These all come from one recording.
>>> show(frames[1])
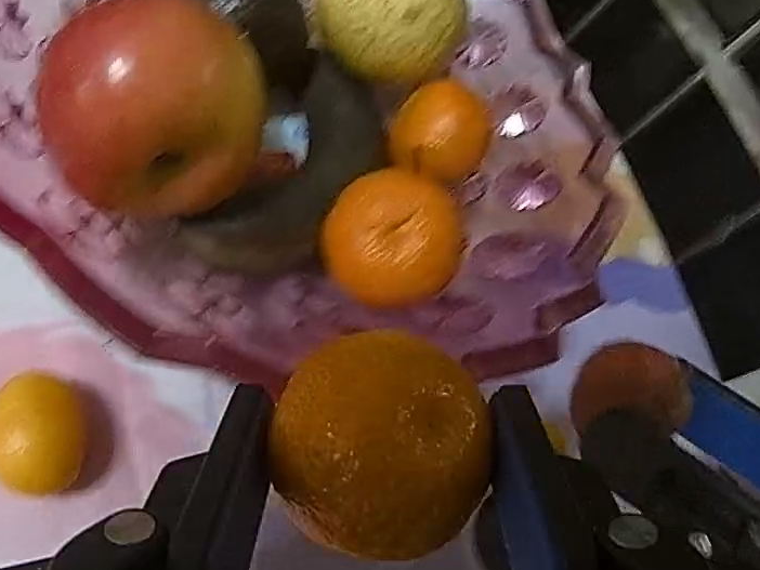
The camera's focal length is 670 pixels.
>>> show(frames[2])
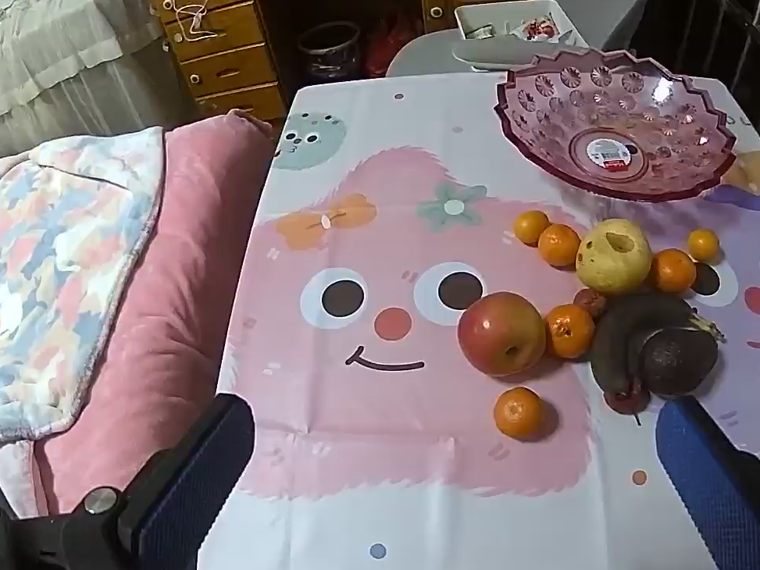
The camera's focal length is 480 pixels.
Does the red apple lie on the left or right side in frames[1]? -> left
